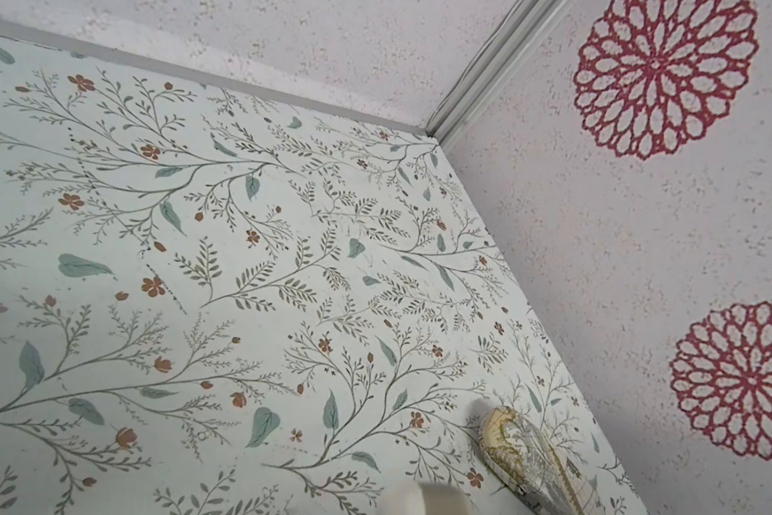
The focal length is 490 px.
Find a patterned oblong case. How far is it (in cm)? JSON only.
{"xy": [521, 457], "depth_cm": 46.7}
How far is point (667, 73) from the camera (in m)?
0.603
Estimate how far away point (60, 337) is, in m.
0.312
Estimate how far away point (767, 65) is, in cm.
53.5
